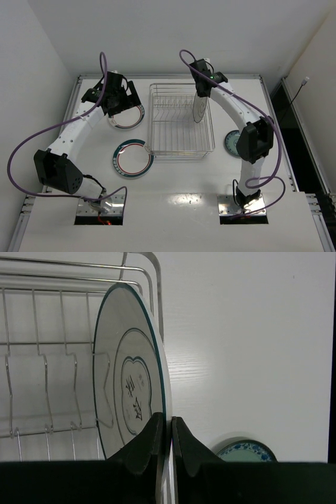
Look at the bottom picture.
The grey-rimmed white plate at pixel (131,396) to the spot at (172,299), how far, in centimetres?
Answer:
My estimate is 19.7 cm.
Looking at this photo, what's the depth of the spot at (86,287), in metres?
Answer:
Maybe 0.311 m.
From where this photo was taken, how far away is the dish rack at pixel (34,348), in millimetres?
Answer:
I'd say 299 mm.
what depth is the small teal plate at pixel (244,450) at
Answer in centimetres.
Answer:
Roughly 39.3 cm from the viewpoint.
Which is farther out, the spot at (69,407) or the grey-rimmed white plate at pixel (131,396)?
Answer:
The spot at (69,407), by depth.
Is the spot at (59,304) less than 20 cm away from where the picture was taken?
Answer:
No.
